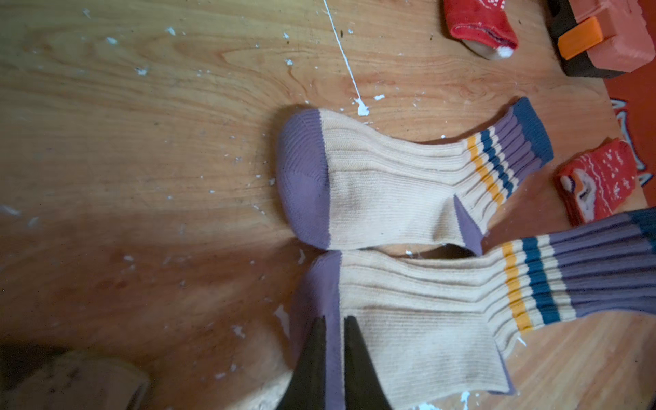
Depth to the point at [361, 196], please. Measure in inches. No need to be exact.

5 in.

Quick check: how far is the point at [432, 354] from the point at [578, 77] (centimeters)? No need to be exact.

Close to 47 cm.

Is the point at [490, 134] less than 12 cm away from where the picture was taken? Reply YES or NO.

NO

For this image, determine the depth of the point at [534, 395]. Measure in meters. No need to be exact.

Roughly 0.19 m.

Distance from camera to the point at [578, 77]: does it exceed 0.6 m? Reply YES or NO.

NO

